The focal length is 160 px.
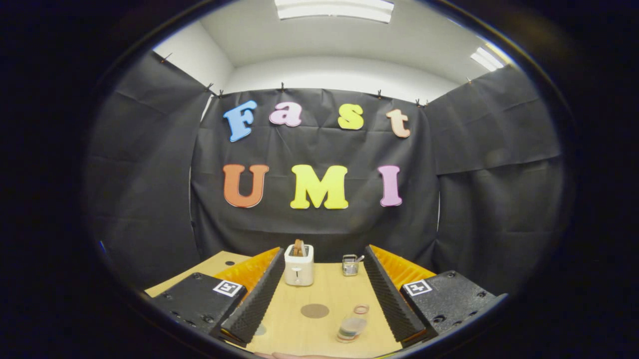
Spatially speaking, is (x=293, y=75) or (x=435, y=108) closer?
(x=435, y=108)

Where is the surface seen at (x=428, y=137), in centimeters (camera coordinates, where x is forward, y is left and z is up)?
(104.3, -82.1, 43.1)

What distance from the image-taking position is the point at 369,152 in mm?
1011

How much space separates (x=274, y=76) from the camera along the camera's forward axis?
3.612 feet

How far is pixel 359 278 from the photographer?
1.938 ft

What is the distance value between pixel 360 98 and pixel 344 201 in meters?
0.898

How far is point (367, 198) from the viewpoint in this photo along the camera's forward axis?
961 mm

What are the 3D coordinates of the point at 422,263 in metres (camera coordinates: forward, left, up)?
(0.960, -0.764, -0.688)

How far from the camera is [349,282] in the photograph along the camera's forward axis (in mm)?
566

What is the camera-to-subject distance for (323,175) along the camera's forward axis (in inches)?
38.19

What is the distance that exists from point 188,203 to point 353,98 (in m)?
1.474

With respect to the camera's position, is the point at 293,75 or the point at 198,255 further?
the point at 293,75

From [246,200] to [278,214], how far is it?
0.223 metres

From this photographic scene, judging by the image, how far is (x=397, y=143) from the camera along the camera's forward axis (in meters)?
1.034

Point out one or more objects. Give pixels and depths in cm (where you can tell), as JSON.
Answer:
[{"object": "white toaster", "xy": [299, 265], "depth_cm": 55.1}, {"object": "coaster", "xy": [314, 310]}, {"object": "small metal rack", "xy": [350, 264], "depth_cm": 66.0}, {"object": "see-through cup", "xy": [353, 325]}]

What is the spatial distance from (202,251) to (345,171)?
119.4 centimetres

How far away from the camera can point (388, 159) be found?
1.012 m

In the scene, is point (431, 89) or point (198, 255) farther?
point (431, 89)
